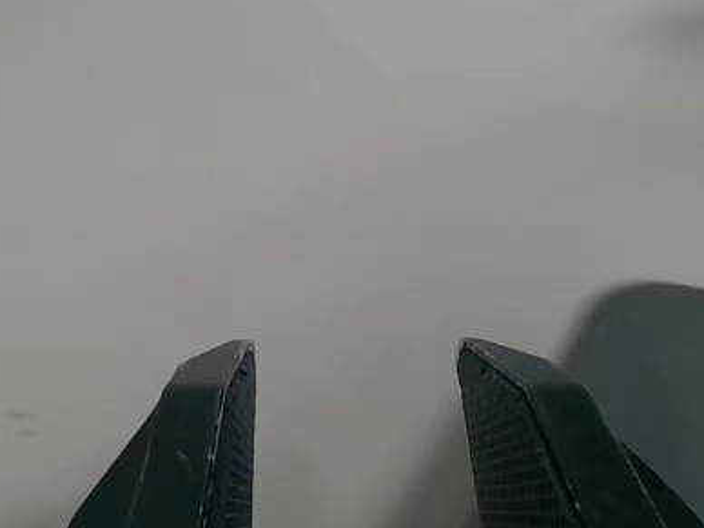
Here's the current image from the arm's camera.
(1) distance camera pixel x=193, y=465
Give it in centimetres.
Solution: 6.7
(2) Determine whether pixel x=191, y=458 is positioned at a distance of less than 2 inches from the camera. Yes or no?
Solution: no
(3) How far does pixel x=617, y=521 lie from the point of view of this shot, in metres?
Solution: 0.064
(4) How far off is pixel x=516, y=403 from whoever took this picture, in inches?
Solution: 3.1
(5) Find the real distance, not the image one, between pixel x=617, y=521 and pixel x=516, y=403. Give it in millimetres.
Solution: 17
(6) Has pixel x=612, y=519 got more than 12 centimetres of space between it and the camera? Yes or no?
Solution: no
